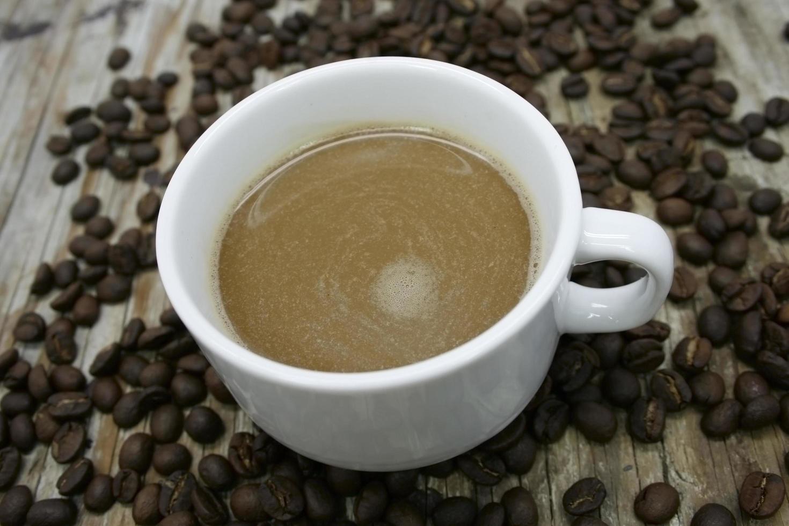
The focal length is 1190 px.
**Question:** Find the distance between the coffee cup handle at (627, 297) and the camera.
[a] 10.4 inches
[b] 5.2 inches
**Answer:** a

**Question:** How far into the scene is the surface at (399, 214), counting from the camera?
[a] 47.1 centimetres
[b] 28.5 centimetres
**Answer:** b

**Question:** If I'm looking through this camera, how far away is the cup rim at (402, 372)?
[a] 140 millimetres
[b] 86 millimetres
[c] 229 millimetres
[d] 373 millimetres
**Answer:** c

